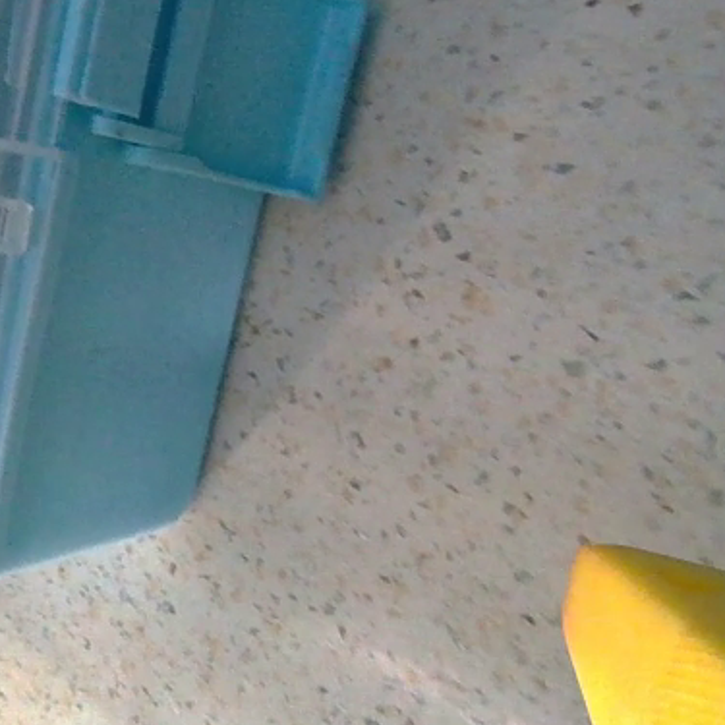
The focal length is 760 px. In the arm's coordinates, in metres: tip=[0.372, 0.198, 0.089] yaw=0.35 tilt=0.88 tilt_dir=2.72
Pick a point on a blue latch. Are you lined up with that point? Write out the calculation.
Blue latch: at (215, 55)
Spot straight below the gripper: (519, 506)
Gap right in the picture ≈ -0.043 m
Gap up in the picture ≈ 0.093 m
Picture right, in the arm's axes = (cos(yaw), sin(yaw)) = (cos(0.35), sin(0.35)) = (0.939, 0.343)
Picture up, in the arm's axes = (-sin(yaw), cos(yaw)) = (-0.343, 0.939)
Move = gap right · picture right + gap up · picture up = -0.043 · (0.939, 0.343) + 0.093 · (-0.343, 0.939) = (-0.072, 0.073) m
Goal = tip + move = (0.372, 0.198) + (-0.072, 0.073) = (0.300, 0.271) m
Distance to move = √((-0.072)² + 0.073²) = 0.103 m
Lined up (within 0.02 m)? 0.103 ≥ 0.02, so no
